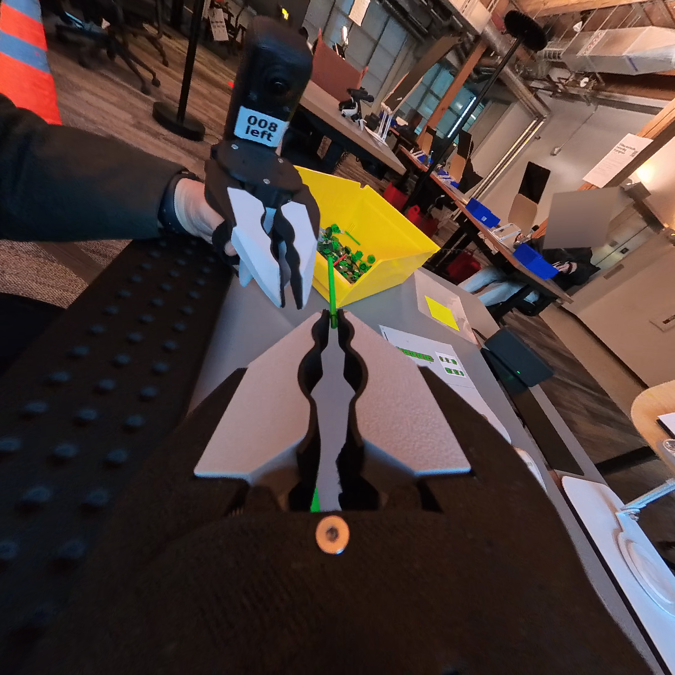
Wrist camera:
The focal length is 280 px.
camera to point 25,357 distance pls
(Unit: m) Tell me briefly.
From where the picture was taken, point 25,357 is about 0.17 m away.

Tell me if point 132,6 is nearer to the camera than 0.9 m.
no

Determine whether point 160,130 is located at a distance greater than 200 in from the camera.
no

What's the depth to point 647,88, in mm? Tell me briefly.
The estimated depth of point 647,88 from the camera is 4021 mm.

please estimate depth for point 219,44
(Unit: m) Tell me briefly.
Measured from the camera, point 219,44 is 4.88 m away.

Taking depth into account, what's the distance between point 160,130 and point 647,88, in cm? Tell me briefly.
The 3D distance between point 160,130 and point 647,88 comes to 635 cm.

